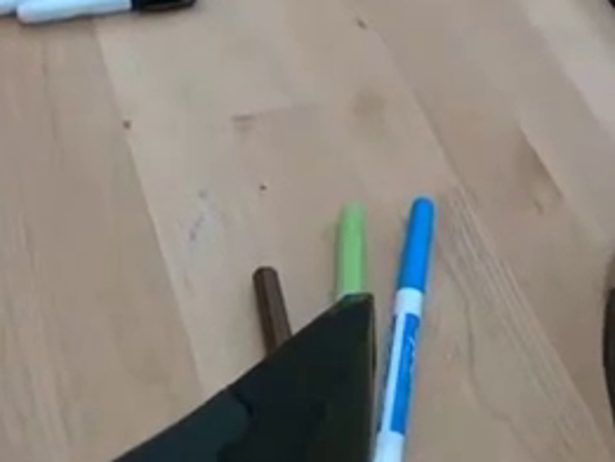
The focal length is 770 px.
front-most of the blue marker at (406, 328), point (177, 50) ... the blue marker at (406, 328)
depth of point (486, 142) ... 37.1 centimetres
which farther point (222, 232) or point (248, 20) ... point (248, 20)
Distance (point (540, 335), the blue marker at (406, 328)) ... 6.2 centimetres
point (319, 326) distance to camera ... 9.4 centimetres
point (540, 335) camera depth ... 31.5 centimetres
